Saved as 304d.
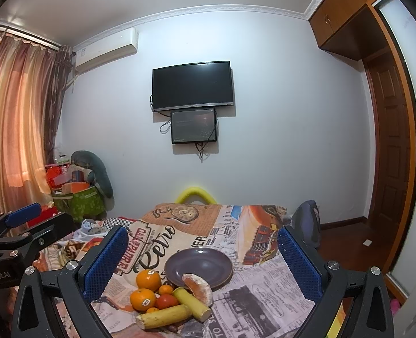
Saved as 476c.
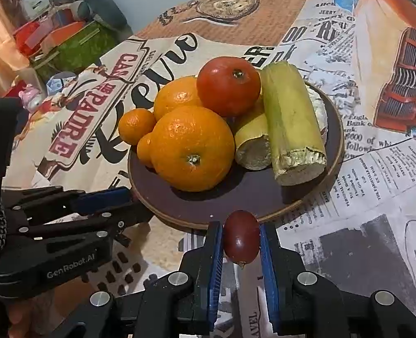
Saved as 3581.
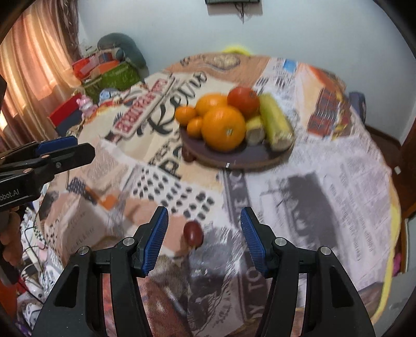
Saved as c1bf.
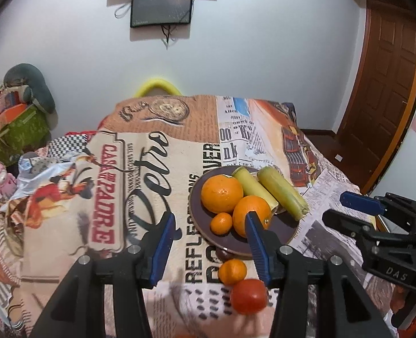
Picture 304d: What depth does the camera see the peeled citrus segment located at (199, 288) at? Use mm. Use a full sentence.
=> Along the camera's viewing axis, the peeled citrus segment located at (199, 288) is 344 millimetres out.
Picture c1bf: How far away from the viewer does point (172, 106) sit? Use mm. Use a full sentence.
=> Point (172, 106) sits 537 millimetres from the camera.
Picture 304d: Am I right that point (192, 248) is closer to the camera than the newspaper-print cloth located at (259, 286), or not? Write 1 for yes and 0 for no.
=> 0
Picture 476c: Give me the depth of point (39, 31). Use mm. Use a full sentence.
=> As far as I can tell, point (39, 31) is 1143 millimetres from the camera.
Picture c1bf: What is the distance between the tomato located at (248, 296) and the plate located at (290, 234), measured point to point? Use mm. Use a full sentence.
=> The distance from the tomato located at (248, 296) to the plate located at (290, 234) is 131 millimetres.
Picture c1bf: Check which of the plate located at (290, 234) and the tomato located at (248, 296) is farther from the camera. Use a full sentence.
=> Looking at the plate located at (290, 234) and the tomato located at (248, 296), the one further back is the plate.
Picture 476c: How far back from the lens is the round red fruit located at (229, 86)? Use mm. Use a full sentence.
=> The round red fruit located at (229, 86) appears at a camera distance of 172 millimetres.
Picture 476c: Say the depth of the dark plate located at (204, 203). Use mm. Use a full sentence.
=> The camera depth at the dark plate located at (204, 203) is 192 millimetres.
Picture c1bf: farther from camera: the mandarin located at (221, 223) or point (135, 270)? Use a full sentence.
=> Depth comparison of the mandarin located at (221, 223) and point (135, 270): the farther is the mandarin located at (221, 223).
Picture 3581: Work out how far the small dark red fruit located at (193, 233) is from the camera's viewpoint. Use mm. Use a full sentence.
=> From the lens, the small dark red fruit located at (193, 233) is about 150 millimetres away.
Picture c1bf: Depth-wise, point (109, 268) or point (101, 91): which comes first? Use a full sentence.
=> Of point (101, 91) and point (109, 268), the one nearer the lens is point (109, 268).
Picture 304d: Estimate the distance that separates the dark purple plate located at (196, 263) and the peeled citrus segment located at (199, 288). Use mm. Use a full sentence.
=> Going straight from the dark purple plate located at (196, 263) to the peeled citrus segment located at (199, 288) covers 141 millimetres.
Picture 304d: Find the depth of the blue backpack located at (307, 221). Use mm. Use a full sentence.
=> The range from the camera to the blue backpack located at (307, 221) is 1342 millimetres.
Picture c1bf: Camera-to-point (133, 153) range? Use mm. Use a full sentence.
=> The camera's distance to point (133, 153) comes out to 379 millimetres.
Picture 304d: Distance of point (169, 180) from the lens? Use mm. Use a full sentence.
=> Point (169, 180) is at a depth of 1634 millimetres.
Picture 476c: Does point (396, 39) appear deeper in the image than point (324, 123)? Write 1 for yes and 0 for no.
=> 1
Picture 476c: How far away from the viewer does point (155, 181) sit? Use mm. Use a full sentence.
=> The image puts point (155, 181) at a depth of 219 millimetres.
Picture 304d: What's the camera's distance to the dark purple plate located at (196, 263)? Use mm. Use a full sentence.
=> Relative to the camera, the dark purple plate located at (196, 263) sits at a depth of 484 millimetres.
